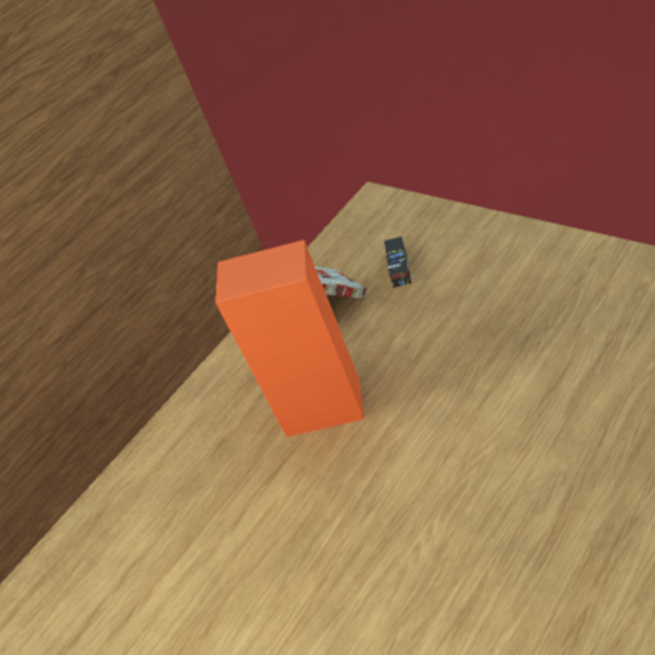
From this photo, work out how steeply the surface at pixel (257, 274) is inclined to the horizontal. 0°
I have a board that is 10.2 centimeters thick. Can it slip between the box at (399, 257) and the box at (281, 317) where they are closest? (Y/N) Y
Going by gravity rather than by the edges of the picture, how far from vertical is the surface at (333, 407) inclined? 0°
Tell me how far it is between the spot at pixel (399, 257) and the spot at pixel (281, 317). 31.5 centimeters
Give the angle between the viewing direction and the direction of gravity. 47°
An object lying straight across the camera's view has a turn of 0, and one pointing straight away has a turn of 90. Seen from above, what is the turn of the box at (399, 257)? 87°
